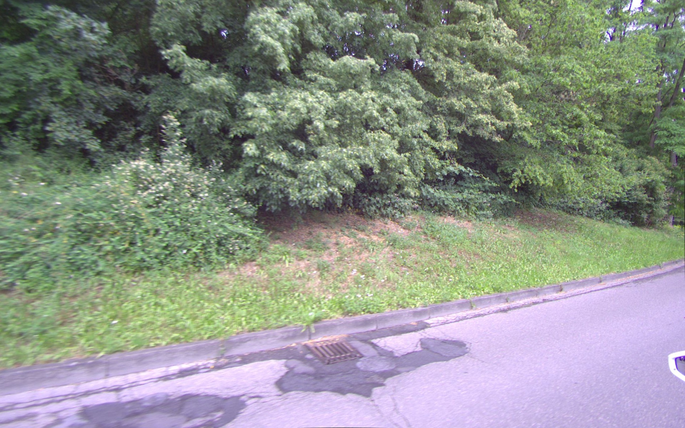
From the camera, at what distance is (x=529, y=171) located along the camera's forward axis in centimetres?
1122

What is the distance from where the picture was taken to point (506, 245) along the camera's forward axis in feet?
31.2

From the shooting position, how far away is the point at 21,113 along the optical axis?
5.64 meters

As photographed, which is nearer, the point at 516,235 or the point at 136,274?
the point at 136,274

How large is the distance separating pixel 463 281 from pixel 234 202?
440cm

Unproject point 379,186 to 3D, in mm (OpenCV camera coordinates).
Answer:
(779, -666, 8091)

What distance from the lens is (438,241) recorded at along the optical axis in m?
8.18

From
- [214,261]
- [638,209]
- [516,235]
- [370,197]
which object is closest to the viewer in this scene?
[214,261]

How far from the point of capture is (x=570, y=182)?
11038 mm

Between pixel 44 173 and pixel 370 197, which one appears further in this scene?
pixel 370 197

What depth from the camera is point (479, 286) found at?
6.43 m

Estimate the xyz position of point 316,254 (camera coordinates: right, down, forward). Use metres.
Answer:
(-0.52, 0.67, 6.49)

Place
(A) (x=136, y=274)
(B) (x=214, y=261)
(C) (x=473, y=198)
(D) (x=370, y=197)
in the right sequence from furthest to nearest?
(C) (x=473, y=198)
(D) (x=370, y=197)
(B) (x=214, y=261)
(A) (x=136, y=274)

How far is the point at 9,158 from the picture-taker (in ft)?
18.3

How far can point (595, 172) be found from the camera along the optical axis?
1420cm

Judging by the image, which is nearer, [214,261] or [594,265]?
[214,261]

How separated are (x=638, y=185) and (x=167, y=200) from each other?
72.5 feet

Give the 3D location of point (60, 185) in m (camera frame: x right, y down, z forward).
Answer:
(-4.38, -0.46, 5.42)

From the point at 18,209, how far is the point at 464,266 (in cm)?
766

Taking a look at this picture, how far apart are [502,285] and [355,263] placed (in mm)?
2816

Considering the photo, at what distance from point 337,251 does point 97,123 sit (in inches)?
190

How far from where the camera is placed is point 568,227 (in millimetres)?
14226

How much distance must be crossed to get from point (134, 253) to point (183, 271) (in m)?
0.68
